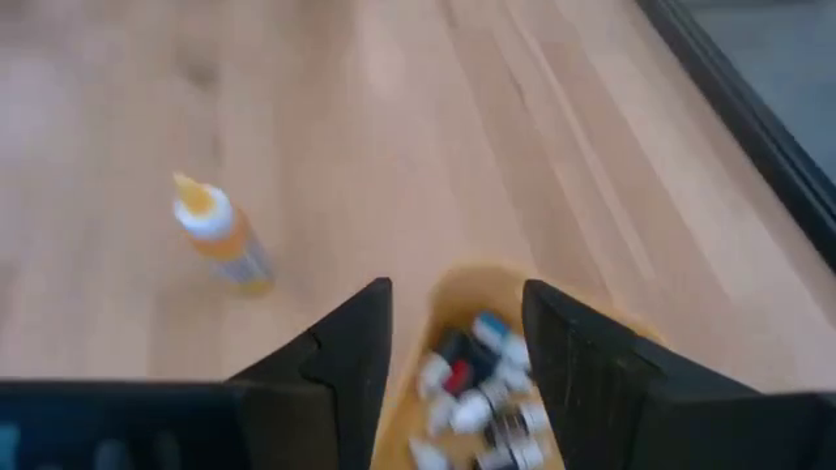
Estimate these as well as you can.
Operator: Horizontal position check: is the yellow-capped bottle right or left of the white cap @ (x=422, y=448) in the image? Answer in JSON.
Robot: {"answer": "left"}
Operator: To get to the white cap @ (x=422, y=448), what vertical direction in the photo does the yellow-capped bottle need to move in? Answer in JSON.
Robot: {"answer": "down"}
Operator: Is the measured width of the yellow-capped bottle below 15 mm? Answer in JSON.
Robot: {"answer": false}
